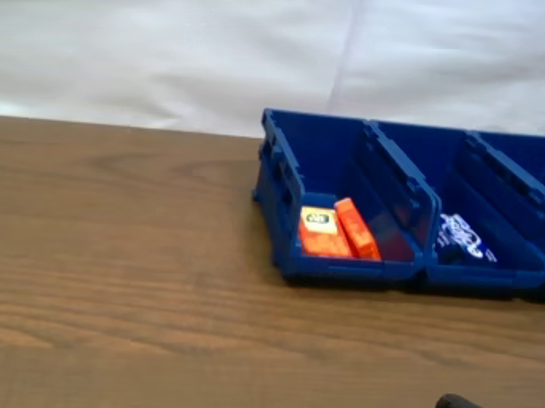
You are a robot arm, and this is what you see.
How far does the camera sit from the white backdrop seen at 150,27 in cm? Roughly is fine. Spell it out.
Fifty-seven centimetres.
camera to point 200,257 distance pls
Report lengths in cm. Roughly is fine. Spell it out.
Forty-one centimetres.
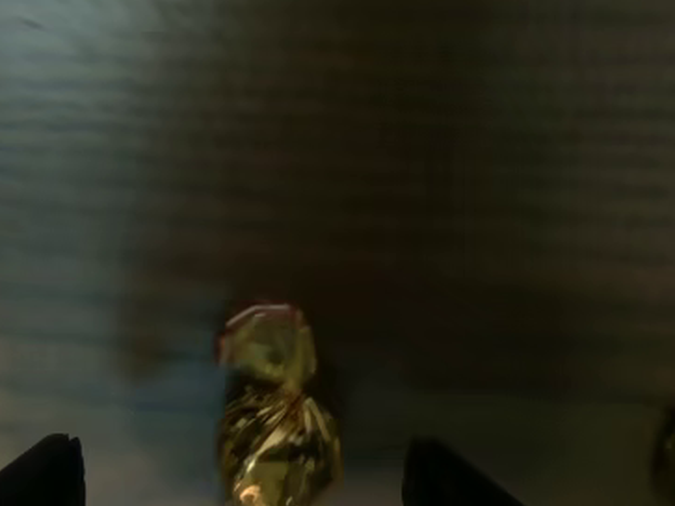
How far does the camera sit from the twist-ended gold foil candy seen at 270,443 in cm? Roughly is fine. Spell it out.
Ten centimetres.
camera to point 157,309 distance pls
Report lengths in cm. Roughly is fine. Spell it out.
Eleven centimetres.
